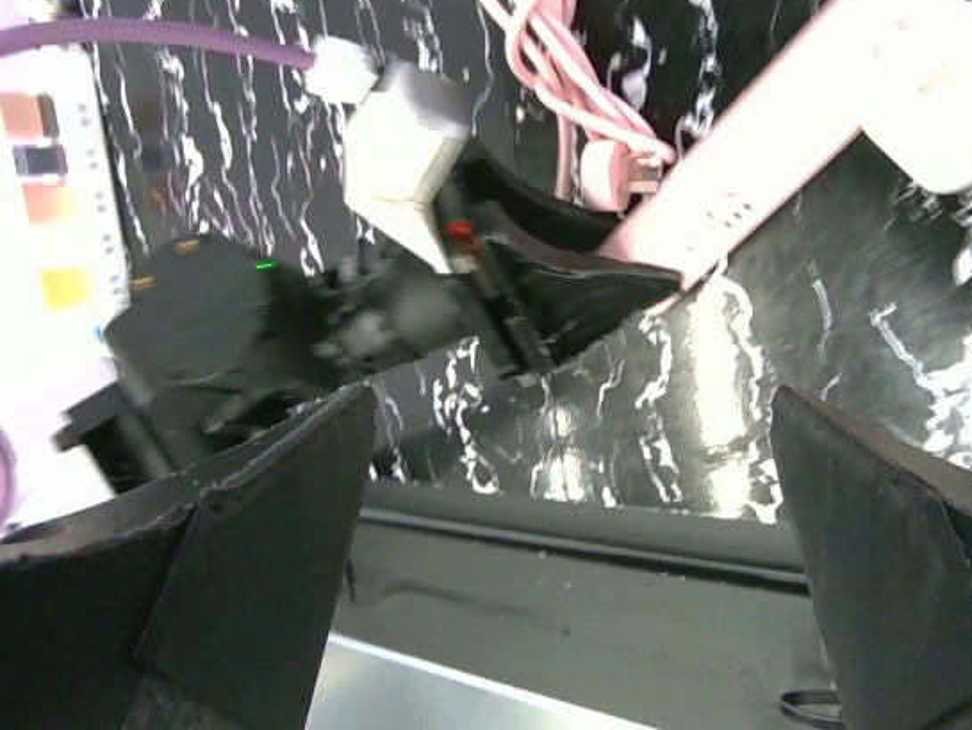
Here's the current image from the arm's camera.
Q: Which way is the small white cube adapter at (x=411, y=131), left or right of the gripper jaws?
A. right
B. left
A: B
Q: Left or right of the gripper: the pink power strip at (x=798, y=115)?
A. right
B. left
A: A
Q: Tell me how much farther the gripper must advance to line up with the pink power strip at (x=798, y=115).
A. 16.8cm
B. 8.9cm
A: A
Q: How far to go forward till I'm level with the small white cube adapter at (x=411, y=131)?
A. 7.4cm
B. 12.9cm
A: B
